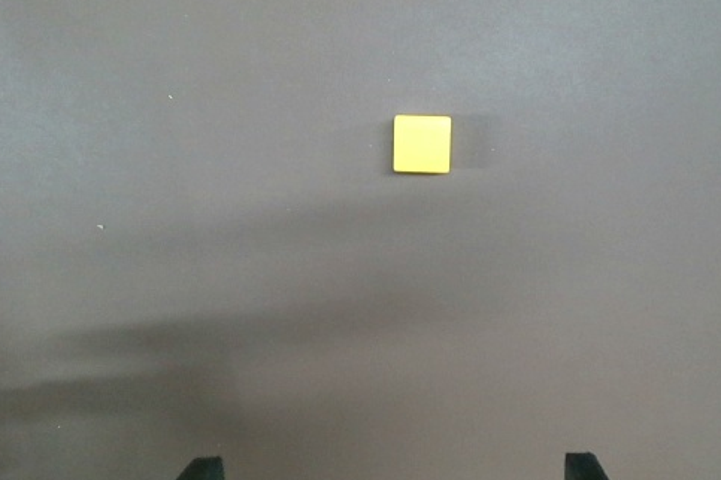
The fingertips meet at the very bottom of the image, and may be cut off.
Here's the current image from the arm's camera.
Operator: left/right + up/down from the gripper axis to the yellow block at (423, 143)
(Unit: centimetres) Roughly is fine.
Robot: 0 cm to the right, 12 cm up.
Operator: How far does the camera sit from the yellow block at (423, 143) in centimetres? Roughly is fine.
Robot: About 52 cm.
